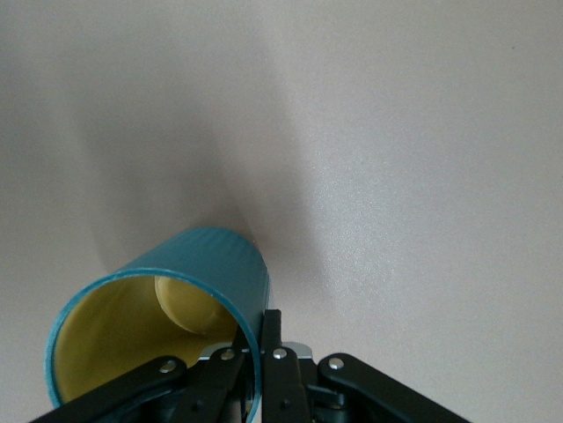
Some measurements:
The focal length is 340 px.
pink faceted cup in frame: No
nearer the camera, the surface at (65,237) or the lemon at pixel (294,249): No lemon in this image
